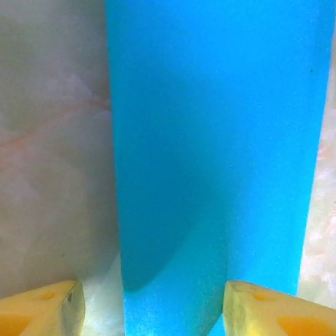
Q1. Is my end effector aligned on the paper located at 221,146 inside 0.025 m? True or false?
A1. False

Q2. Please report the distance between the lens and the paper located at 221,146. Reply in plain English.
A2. By my estimate, the paper located at 221,146 is 0.10 m from the camera.

